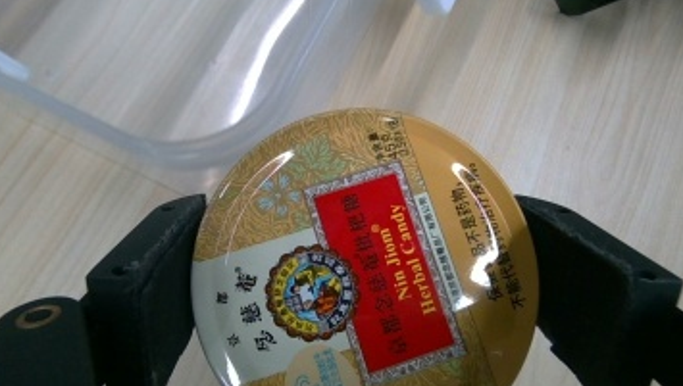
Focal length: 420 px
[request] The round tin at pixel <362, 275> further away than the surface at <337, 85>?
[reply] No
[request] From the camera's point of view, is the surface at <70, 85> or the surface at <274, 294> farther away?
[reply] The surface at <70, 85>
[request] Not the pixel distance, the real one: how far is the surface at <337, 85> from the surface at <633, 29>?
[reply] Approx. 19.1 centimeters
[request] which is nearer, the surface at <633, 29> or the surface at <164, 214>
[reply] The surface at <164, 214>
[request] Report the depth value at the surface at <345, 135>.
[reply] Approx. 8.3 centimeters
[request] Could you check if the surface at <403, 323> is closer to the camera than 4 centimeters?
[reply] No
